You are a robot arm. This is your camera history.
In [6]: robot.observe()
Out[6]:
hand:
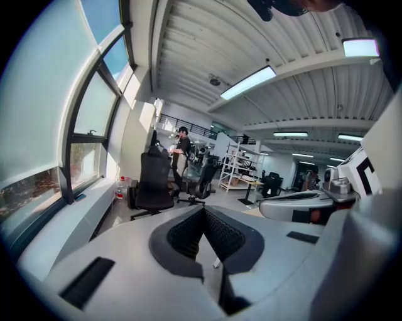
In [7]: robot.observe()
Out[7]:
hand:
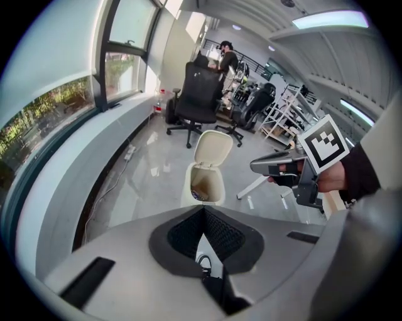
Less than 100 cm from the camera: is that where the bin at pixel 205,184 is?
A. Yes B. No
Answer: A
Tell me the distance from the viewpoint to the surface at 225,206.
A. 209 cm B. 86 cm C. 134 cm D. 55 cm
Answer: B
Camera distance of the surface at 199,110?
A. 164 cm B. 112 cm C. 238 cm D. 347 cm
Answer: B
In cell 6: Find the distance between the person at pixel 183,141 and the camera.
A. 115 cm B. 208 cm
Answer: B
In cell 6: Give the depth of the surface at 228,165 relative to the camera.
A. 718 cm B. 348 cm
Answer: B
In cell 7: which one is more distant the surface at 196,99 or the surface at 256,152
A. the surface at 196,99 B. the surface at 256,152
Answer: B
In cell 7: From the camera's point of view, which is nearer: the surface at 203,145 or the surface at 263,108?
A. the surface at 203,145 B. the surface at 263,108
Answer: A
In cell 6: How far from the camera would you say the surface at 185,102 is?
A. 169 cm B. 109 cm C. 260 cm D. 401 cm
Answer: C
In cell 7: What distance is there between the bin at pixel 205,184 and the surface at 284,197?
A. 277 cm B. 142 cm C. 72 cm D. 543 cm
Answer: B
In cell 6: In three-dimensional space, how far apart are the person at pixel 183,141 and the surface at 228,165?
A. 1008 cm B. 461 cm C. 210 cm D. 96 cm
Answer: C
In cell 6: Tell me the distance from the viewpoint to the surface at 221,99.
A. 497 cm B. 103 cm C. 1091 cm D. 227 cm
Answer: D
